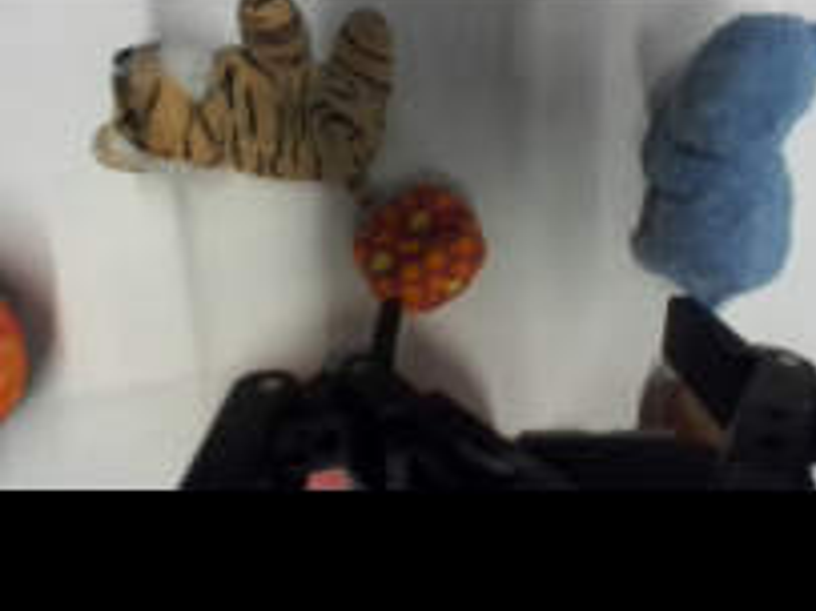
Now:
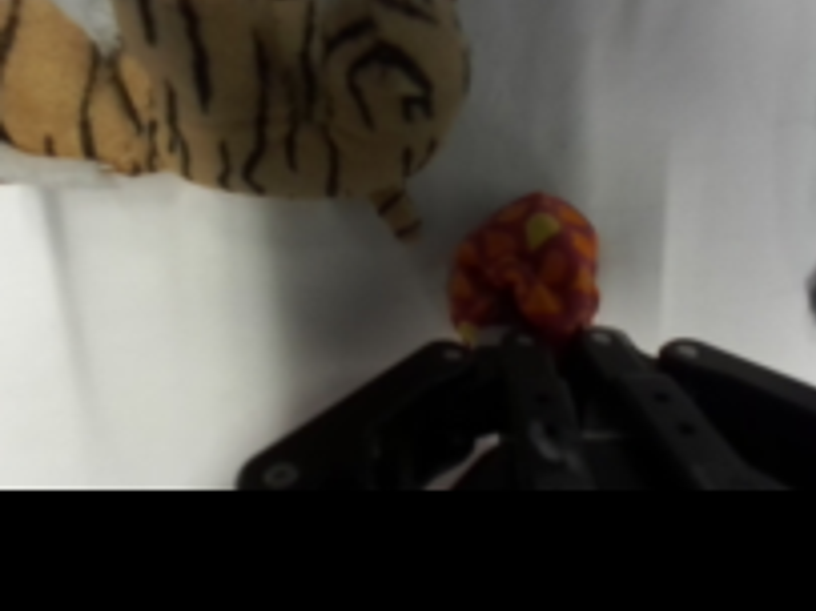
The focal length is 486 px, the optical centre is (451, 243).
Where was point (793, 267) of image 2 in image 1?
[618, 226]
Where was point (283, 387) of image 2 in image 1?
[292, 296]
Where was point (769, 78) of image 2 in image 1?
[596, 105]
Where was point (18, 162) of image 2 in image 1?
[149, 161]
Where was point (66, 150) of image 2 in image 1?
[175, 155]
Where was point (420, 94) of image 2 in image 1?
[354, 132]
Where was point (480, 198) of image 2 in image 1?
[411, 181]
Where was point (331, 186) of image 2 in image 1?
[317, 174]
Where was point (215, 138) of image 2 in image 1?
[255, 149]
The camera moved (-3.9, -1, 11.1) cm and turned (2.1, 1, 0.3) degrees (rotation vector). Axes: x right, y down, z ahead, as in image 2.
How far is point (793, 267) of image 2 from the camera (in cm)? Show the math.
Match in image 1: (618, 226)
Lens distortion: small
With the camera's turn undone = (618, 226) rotated by (-2.1, -1, -0.3) degrees = (608, 243)
Shift in x = 608 - 793 = -185 px
Pixels from centre = 608 - 451 = 157 px
Depth = (focal length × move right - pixels from centre × move ahead) / shift = (486 × (-3.9) - 157 × 11.1) / (-185) = (-1895.4 - 1742.7) / (-185) = -3638.1 / (-185) = 19.7 cm
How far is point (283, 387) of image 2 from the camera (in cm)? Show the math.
Match in image 1: (292, 296)
Lens distortion: small
With the camera's turn undone = (292, 296) rotated by (-2.1, -1, -0.3) degrees = (282, 315)
Shift in y = 315 - 387 = -72 px
Pixels from centre = 315 - 243 = 72 px
Depth = (focal length × move down - pixels from centre × move ahead) / shift = (486 × (-1) - 72 × 11.1) / (-72) = (-486 - 799.2) / (-72) = -1285.2 / (-72) = 17.9 cm
